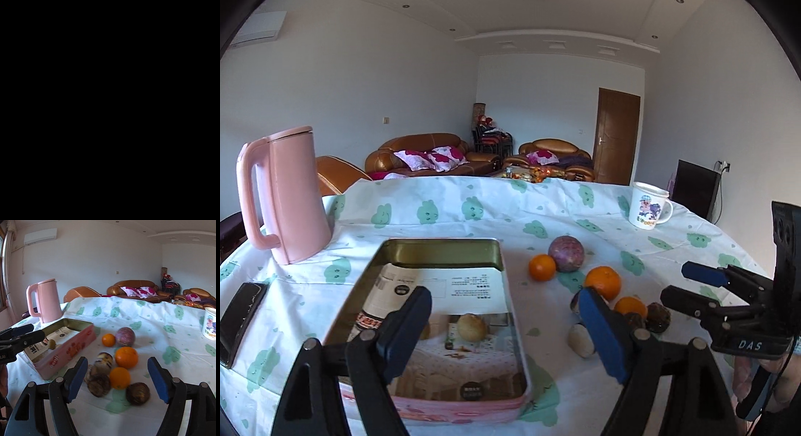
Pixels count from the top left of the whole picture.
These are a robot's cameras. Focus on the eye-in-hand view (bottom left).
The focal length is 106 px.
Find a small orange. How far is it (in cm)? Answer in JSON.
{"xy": [120, 378], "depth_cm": 15.3}
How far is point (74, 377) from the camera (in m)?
0.076
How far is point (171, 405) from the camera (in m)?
0.047
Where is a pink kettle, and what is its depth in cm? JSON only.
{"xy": [45, 303], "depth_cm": 42.6}
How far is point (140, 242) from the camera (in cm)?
275.1
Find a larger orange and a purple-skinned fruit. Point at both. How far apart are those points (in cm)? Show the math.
Larger orange: pixel (126, 357), depth ≈ 19.4 cm
Purple-skinned fruit: pixel (125, 336), depth ≈ 24.6 cm
Gap across the image ≈ 3.6 cm
Depth gap = 24.6 - 19.4 = 5.2 cm
Straight-line distance = √(gap across the image² + depth gap²) = √(3.6² + 5.2²) = 6.3 cm
